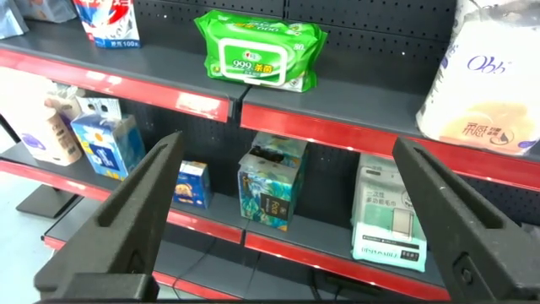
how long is the green packet actually, not in the image
close to 179 millimetres
What depth would a depth sensor at the camera report for the green packet?
Somewhere near 437 millimetres.
Checking: how far is the tissue pack at pixel (110, 138) from the green packet at pixel (263, 50)?
Roughly 472 millimetres.
What's the distance to the white pack at pixel (478, 113) from the camera position?
The depth is 369 millimetres.
Determine the physical width of the green packet.
Around 109 millimetres across.
